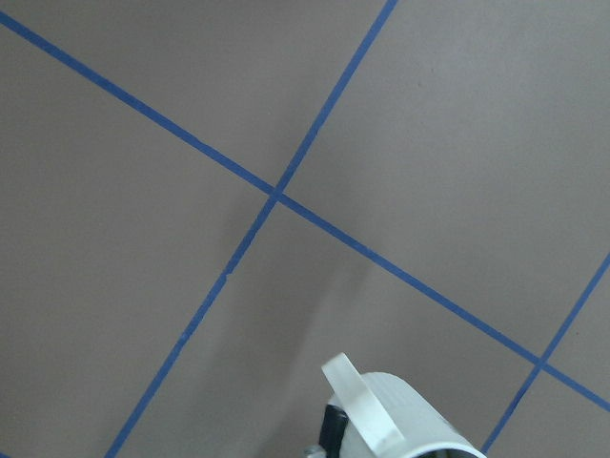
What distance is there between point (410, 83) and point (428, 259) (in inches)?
7.88

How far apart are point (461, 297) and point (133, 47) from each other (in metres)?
0.46

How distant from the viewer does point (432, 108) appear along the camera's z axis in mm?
499

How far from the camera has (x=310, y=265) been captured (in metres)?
0.50

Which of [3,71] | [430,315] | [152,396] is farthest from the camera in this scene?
[430,315]

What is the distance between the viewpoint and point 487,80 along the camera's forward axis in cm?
50.4

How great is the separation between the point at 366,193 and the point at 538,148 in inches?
8.42

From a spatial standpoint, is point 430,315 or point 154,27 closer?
point 154,27

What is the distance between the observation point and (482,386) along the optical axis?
547 millimetres

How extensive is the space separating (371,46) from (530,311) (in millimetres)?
369

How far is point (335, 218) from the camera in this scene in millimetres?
498

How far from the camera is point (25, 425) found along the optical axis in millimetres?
473

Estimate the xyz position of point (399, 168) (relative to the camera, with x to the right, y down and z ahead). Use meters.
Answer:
(0.107, -0.071, 0.502)

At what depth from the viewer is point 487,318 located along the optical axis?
53.8 centimetres

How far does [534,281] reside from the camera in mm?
541

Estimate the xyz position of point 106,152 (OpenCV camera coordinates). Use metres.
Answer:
(-0.204, -0.081, 0.455)

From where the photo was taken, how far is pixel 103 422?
0.48 metres

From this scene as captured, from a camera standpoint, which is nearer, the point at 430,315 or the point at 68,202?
the point at 68,202

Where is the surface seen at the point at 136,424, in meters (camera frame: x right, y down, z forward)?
(-0.187, 0.213, 0.490)

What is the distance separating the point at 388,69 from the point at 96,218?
1.150ft

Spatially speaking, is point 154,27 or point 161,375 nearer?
point 154,27

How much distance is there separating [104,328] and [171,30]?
1.048 ft

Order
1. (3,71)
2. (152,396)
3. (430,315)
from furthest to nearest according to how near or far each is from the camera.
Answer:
(430,315) → (152,396) → (3,71)
